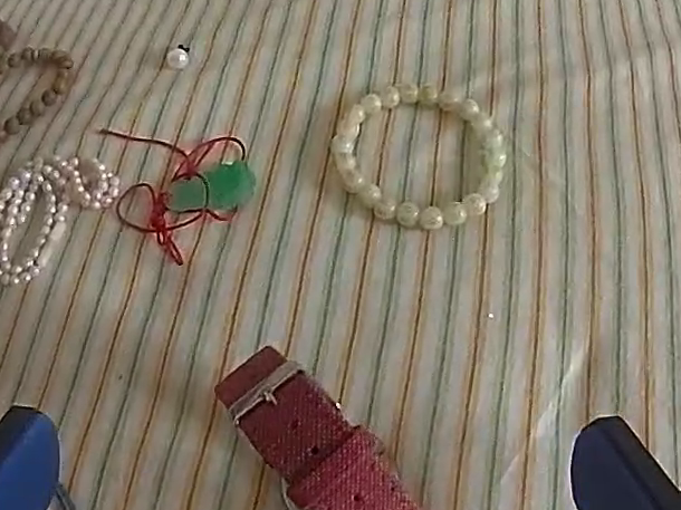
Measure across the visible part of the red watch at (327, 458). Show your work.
Physical size ≈ 2.1 cm
Edges: (284, 487), (369, 431)
Size in the image = √((369 - 284)² + (487 - 431)²) = 102 px
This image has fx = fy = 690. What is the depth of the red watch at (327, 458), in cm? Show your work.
Depth = focal length × physical size / size in the image = 690 × 2.1 / 102 = 14.2 cm
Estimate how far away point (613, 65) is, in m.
0.246
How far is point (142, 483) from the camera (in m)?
0.186
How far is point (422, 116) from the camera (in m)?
0.245
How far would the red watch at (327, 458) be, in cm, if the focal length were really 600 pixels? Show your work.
Depth = focal length × physical size / size in the image = 600 × 2.1 / 102 = 12.4 cm
